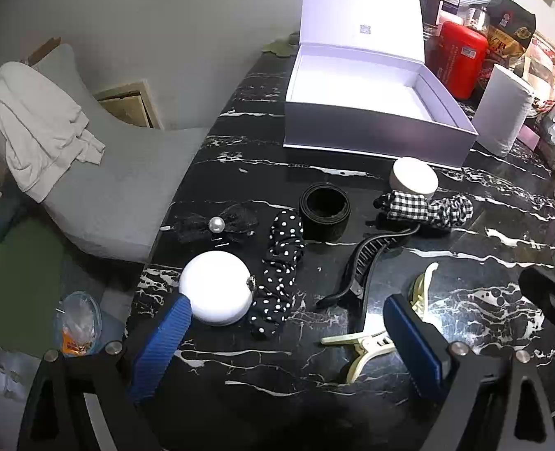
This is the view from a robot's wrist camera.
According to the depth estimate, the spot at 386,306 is 11 centimetres from the camera.
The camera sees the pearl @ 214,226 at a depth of 17 centimetres.
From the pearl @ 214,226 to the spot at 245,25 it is 63 centimetres.
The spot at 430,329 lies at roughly 8 centimetres from the camera.
